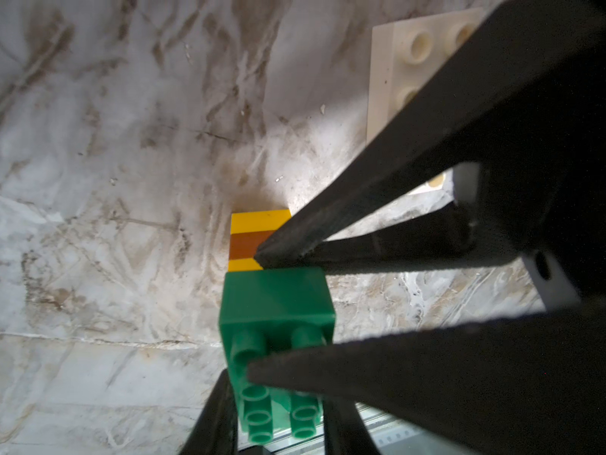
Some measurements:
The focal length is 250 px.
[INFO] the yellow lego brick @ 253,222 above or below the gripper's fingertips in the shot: above
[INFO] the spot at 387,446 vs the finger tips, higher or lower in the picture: lower
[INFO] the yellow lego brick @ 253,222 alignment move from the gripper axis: 1 centimeter to the left / 4 centimeters up
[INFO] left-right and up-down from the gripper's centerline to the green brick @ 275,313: 0 centimeters to the left / 4 centimeters up
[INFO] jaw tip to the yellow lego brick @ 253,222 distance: 7 centimeters
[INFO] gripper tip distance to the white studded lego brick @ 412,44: 13 centimeters
